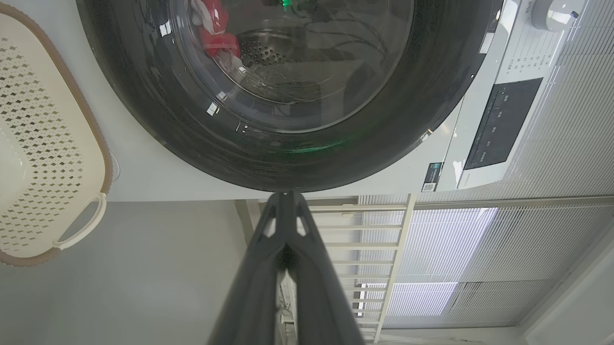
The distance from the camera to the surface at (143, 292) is 73.2 centimeters.
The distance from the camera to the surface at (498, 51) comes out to 36.6 centimeters.
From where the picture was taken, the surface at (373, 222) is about 176.0 centimeters away.
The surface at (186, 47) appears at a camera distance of 36.5 centimeters.
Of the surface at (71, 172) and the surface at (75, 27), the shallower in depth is the surface at (75, 27).
